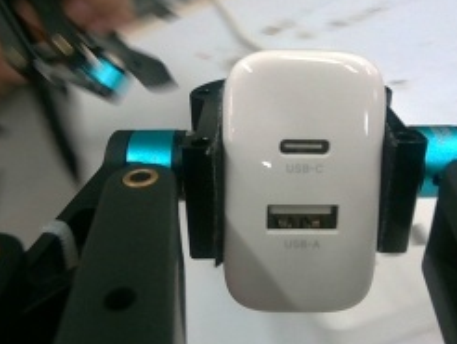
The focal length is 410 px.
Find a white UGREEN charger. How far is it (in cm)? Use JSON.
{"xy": [305, 95], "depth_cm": 9.0}
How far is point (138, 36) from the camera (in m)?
0.520
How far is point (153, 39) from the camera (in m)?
0.503
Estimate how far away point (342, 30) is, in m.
0.401
